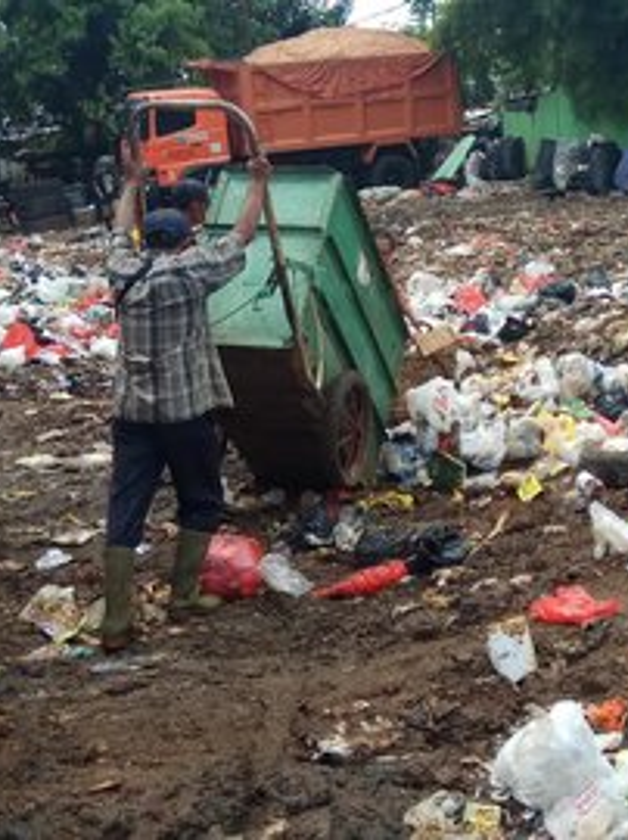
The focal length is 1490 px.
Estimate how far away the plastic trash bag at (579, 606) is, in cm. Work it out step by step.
Endpoints: (530, 604), (619, 609)
True size ≈ 29.9 cm
Size in the image = sqrt((619 - 530)^2 + (609 - 604)^2) = 89 px
Depth = focal length * true size / size in the image = 1490 * 29.9 / 89 = 500.6 cm
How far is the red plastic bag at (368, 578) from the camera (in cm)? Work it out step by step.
Endpoints: (317, 597), (408, 566)
True size ≈ 36.1 cm
Size in the image = sqrt((408 - 317)^2 + (597 - 566)^2) = 96 px
Depth = focal length * true size / size in the image = 1490 * 36.1 / 96 = 560.3 cm
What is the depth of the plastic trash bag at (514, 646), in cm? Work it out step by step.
Endpoints: (503, 620), (518, 682)
True size ≈ 19.3 cm
Size in the image = sqrt((518 - 503)^2 + (682 - 620)^2) = 64 px
Depth = focal length * true size / size in the image = 1490 * 19.3 / 64 = 449.3 cm
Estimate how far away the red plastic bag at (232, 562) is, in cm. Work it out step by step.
Endpoints: (231, 532), (231, 600)
True size ≈ 25.9 cm
Size in the image = 600 - 532 = 68 px
Depth = focal length * true size / size in the image = 1490 * 25.9 / 68 = 567.5 cm
